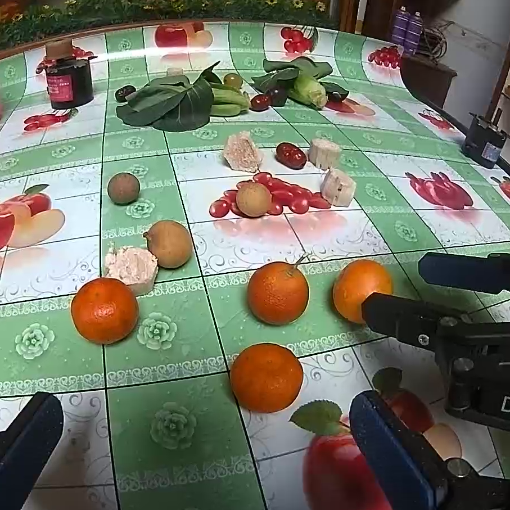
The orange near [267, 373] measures 0.030 metres across.
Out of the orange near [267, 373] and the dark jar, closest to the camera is the orange.
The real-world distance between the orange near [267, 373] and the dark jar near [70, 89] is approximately 0.392 metres.
